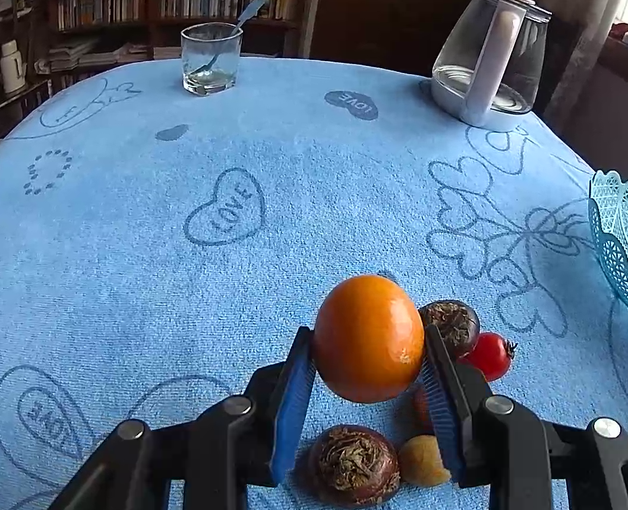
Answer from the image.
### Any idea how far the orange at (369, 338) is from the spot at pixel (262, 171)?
About 8.9 inches

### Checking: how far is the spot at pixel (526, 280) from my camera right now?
About 9.6 inches

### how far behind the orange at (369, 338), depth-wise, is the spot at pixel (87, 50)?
About 61.5 inches

